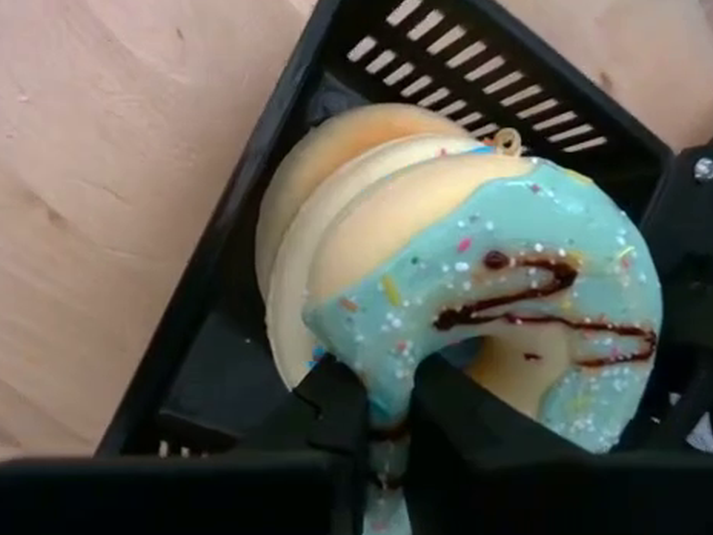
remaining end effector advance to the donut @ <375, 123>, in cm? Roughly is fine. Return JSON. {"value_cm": 4}
